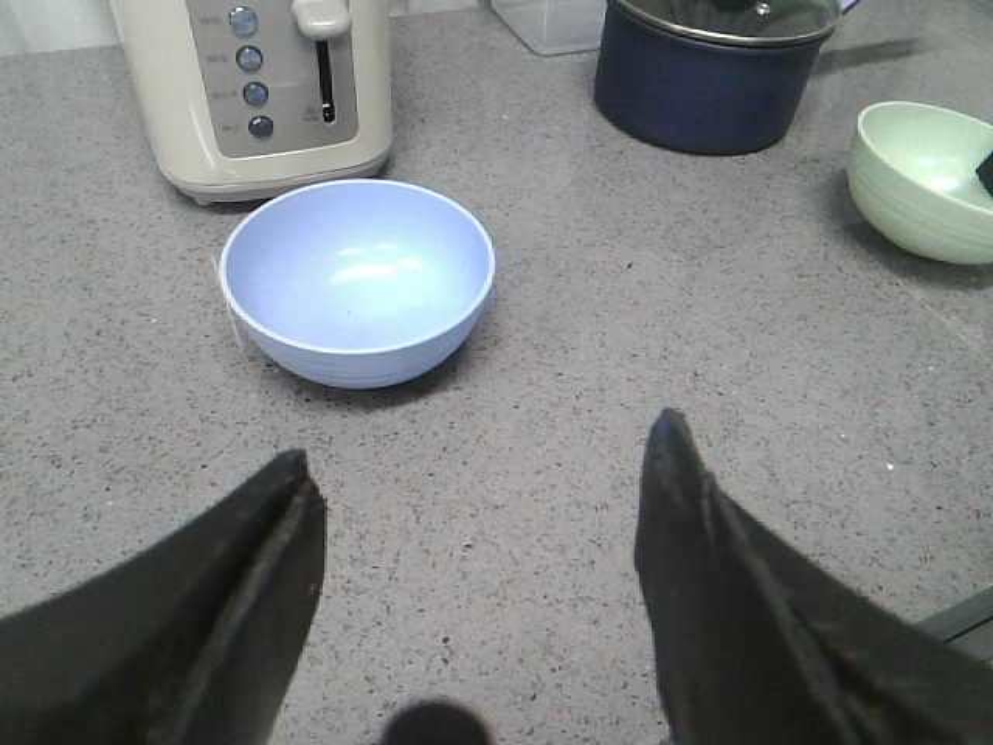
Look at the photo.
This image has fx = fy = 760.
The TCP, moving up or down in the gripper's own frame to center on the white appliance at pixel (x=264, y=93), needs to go 50 millimetres up.
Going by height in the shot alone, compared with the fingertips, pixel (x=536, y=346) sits higher.
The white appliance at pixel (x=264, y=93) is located 382 millimetres from the end effector's fingertips.
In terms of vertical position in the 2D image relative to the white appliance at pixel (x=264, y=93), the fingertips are further down.
